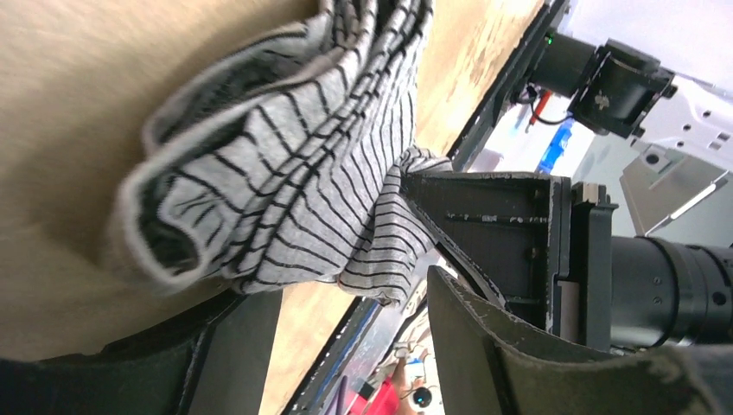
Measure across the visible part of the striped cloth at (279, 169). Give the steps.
Physical size ≈ 7.2 cm
Edges: (274, 289), (286, 27)
Size in the image = √((286 − 274)² + (289 − 27)²) = 262 px
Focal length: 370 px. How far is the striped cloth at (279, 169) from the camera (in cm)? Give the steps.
Distance from the camera = focal length × physical size ÷ size in the image = 370 × 7.2 ÷ 262 = 10.2 cm
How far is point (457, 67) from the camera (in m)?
0.239
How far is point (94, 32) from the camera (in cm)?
5.6
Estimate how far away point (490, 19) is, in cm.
25.0
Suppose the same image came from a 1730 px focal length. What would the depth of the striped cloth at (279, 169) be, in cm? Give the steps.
Distance from the camera = focal length × physical size ÷ size in the image = 1730 × 7.2 ÷ 262 = 47.5 cm
